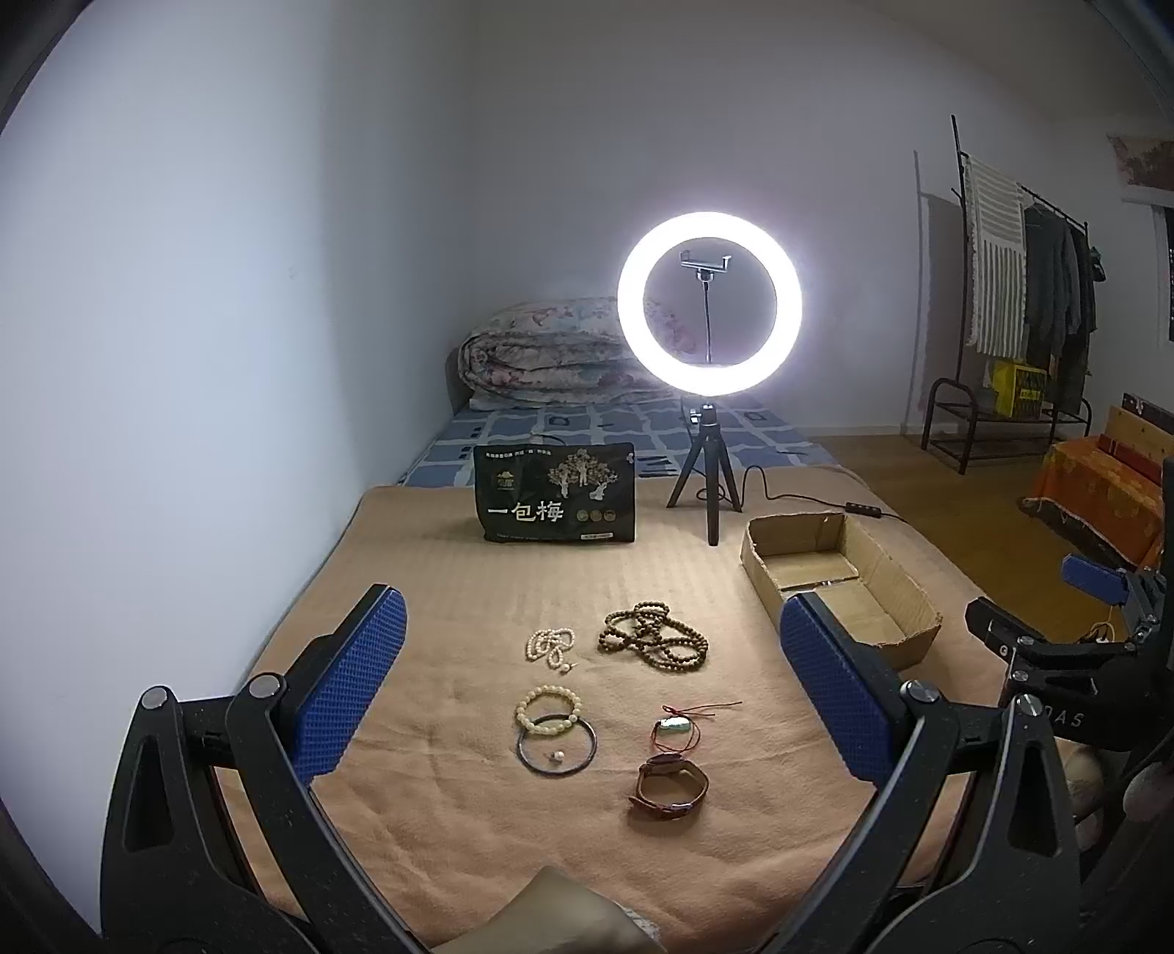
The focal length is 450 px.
**How long is the black snack bag, as best you can tell?**
around 9.3in

**Is the black snack bag more than 2in wide, edge to edge?**
yes

**I want to know how far the folded quilt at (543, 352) is from the camera.**
That's 53.3in.

